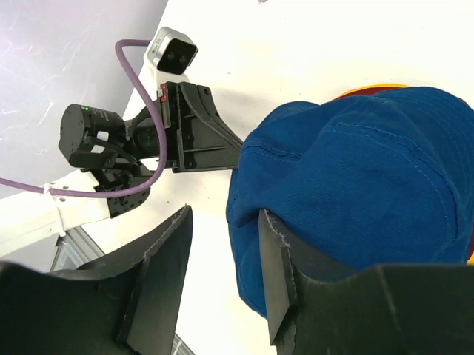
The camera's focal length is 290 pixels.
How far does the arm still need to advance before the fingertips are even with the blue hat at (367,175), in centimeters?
1.4 cm
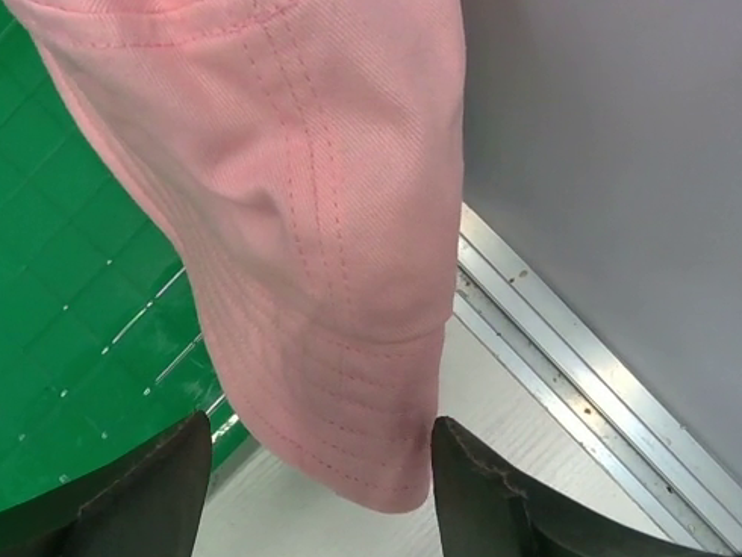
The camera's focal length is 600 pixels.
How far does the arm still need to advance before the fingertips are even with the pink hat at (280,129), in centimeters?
2.7 cm
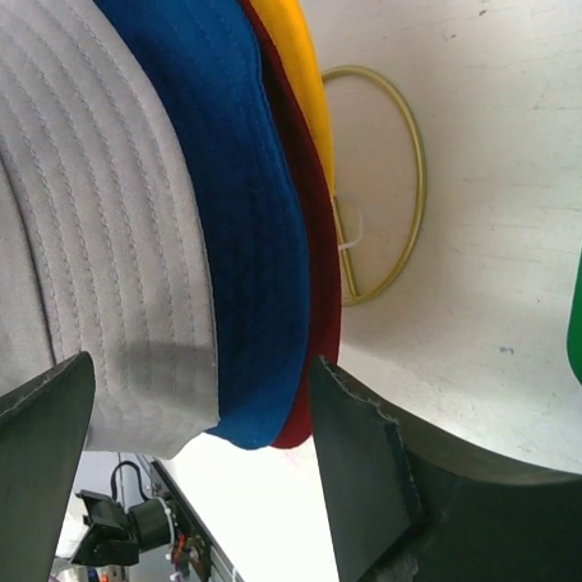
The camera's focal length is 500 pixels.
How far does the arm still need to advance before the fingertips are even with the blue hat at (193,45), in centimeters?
8.4 cm
